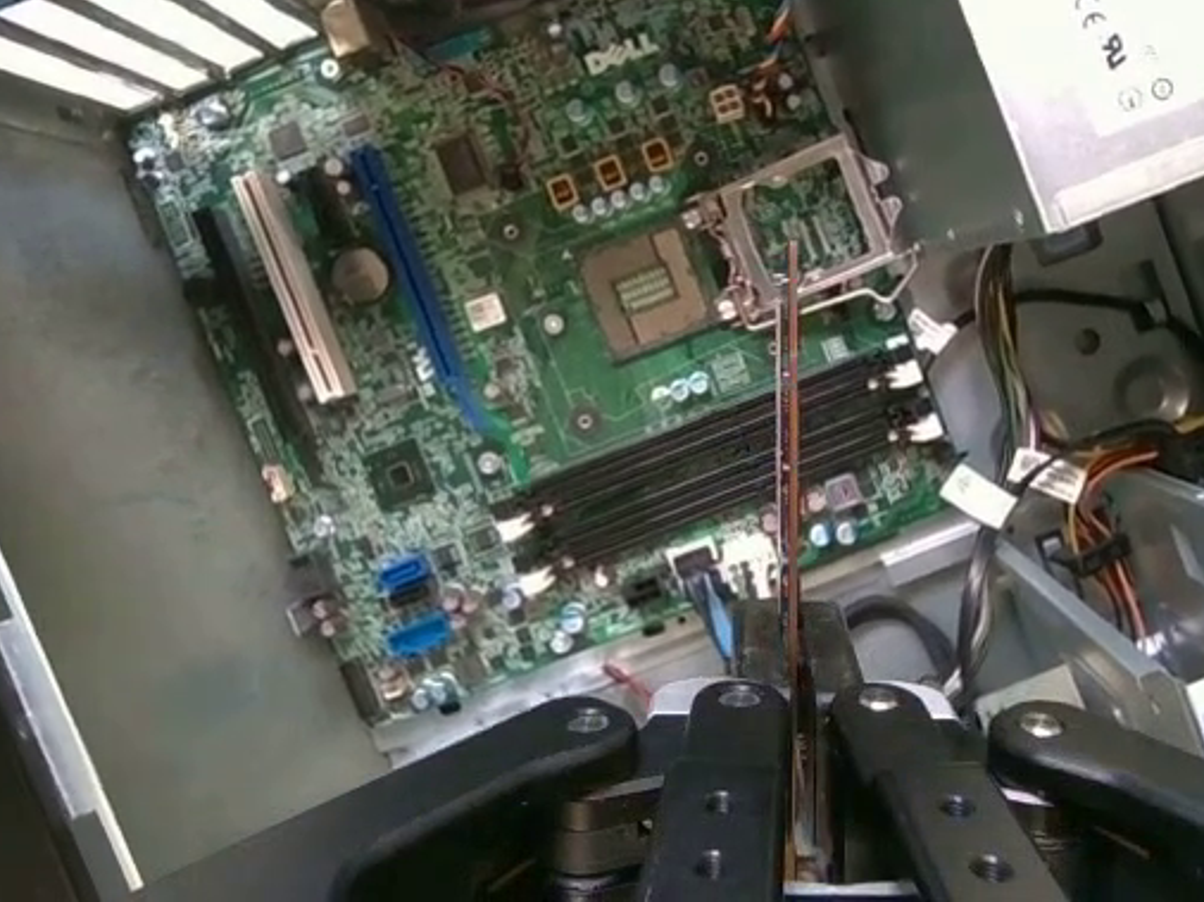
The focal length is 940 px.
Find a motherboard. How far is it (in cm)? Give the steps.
Position in the image: (479, 270)
Edge pixels: (250, 441), (892, 222)
Apparent size = √((892 − 250)² + (441 − 222)²) = 678 px
Physical size ≈ 24.8 cm
Depth = focal length × physical size ÷ apparent size = 940 × 24.8 ÷ 678 = 34.4 cm
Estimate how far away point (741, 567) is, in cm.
33.2
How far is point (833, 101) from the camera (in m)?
0.352
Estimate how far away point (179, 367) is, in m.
0.329
